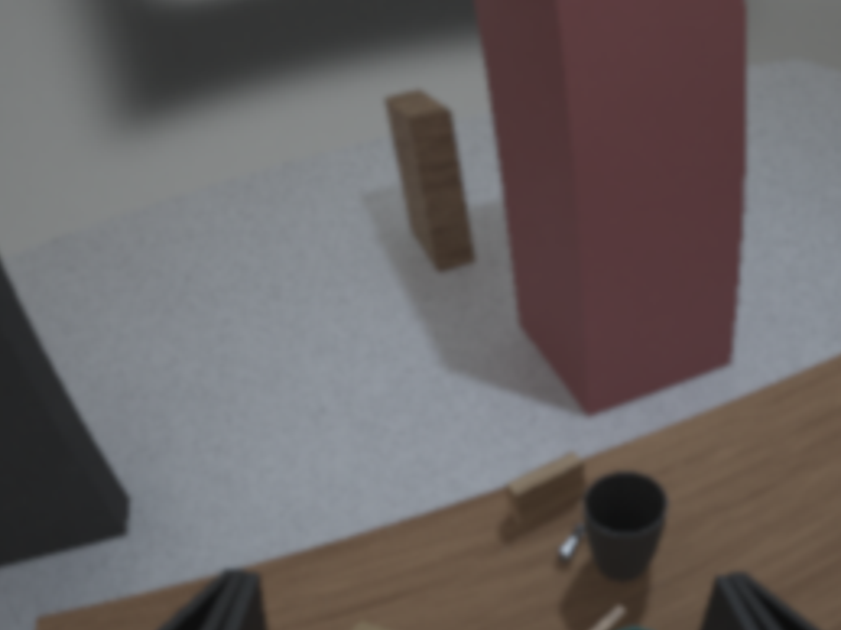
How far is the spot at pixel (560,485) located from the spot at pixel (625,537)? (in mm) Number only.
101

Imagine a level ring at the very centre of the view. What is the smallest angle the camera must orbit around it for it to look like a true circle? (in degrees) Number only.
58

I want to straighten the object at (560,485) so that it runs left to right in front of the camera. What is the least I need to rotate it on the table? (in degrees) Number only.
23

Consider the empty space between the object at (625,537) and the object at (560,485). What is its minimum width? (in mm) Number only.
44

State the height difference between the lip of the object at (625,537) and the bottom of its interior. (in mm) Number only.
61

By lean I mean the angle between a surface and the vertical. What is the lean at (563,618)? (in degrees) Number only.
90

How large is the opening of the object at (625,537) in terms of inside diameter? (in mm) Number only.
53

